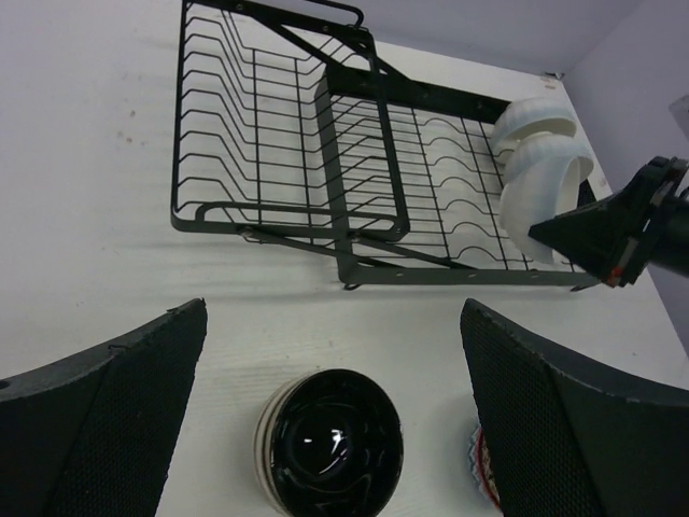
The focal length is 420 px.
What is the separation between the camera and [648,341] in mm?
641

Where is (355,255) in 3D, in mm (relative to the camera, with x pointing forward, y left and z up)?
(424, -4, 6)

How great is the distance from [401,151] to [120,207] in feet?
1.194

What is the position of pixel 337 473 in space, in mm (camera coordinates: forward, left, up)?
(335, 11, -170)

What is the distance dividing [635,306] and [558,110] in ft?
1.109

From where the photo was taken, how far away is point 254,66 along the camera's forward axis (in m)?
0.552

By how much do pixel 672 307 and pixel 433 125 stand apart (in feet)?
1.665

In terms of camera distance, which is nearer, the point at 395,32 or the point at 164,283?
the point at 164,283

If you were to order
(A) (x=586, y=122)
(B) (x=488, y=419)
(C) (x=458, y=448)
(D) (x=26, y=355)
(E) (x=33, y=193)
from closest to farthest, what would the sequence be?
(B) (x=488, y=419) → (D) (x=26, y=355) → (E) (x=33, y=193) → (C) (x=458, y=448) → (A) (x=586, y=122)

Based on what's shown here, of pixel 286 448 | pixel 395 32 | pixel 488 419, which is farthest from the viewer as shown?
pixel 395 32

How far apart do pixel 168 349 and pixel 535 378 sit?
0.094 metres

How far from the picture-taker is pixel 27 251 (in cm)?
37.9

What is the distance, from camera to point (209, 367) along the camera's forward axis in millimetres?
396

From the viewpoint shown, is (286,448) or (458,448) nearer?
(286,448)

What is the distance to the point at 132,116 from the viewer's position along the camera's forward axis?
471mm

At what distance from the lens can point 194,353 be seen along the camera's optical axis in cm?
13.5

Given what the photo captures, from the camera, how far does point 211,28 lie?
55.7 cm

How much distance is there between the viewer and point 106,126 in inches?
17.90

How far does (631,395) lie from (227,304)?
40.0cm

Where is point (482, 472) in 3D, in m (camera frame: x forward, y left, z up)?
(0.404, -0.128, -0.204)

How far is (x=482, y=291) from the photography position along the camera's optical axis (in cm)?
55.4

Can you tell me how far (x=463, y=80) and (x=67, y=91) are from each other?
590 mm
